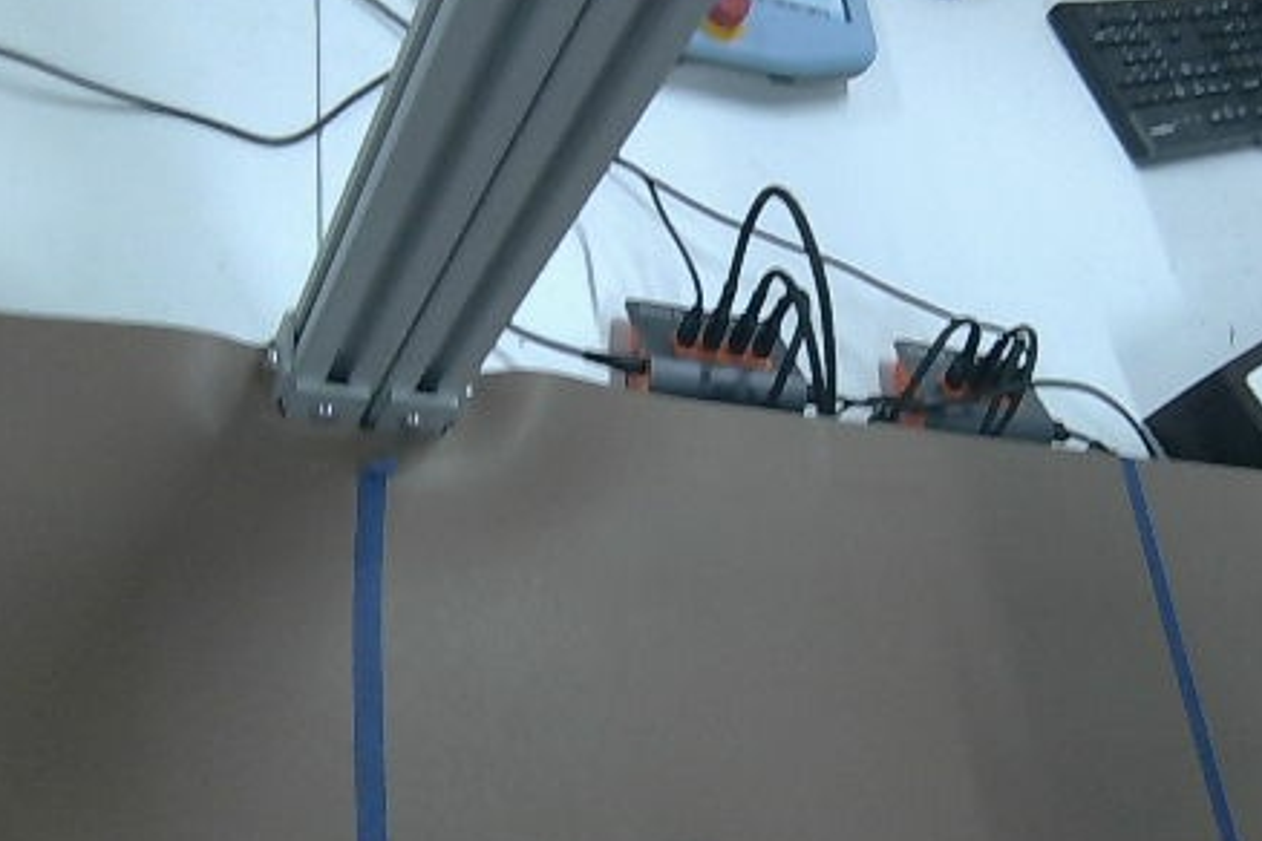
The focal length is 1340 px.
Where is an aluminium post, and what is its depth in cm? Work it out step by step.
Location: (551, 93)
Edge pixels: (421, 0), (629, 130)
Apparent span = √((629 - 421)² + (130 - 0)²) = 245 px
Real span ≈ 6.6 cm
Depth = focal length × real span / apparent span = 1340 × 6.6 / 245 = 36.1 cm
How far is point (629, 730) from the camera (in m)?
0.50
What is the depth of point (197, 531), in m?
0.46
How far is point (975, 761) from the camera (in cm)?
57.5
